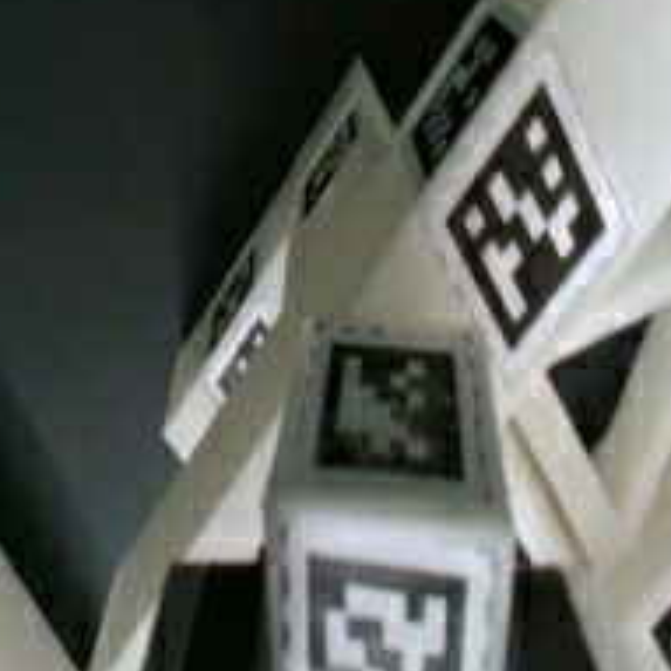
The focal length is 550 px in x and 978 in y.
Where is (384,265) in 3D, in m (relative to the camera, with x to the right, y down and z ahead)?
(0.009, -0.007, 0.098)

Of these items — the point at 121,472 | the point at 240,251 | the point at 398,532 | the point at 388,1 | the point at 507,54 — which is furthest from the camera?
the point at 121,472

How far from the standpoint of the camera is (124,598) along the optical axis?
13.3 centimetres

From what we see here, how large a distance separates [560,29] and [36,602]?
239 mm

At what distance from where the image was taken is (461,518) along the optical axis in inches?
2.75

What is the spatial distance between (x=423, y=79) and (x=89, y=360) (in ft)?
0.46

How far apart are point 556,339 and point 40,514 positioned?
0.21 meters

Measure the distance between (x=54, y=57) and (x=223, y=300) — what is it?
72mm

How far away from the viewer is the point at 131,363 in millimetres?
217

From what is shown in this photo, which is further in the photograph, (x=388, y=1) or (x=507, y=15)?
(x=388, y=1)

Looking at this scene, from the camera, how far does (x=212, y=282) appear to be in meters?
0.21

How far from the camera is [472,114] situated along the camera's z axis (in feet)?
0.35

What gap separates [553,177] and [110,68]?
0.489ft

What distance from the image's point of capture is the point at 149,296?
0.21 meters

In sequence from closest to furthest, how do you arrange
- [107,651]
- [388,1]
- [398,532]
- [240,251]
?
1. [398,532]
2. [107,651]
3. [388,1]
4. [240,251]

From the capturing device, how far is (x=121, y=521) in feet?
0.77

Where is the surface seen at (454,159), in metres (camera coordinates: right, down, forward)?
(0.023, -0.019, 0.106)

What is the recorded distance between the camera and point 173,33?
187mm

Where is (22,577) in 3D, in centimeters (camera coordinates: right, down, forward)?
(-13.2, 5.8, 23.8)

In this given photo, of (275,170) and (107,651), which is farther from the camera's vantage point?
(275,170)

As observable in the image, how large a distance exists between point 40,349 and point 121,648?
11.7cm

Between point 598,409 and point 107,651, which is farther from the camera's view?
point 598,409

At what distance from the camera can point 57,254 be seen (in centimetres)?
20.5
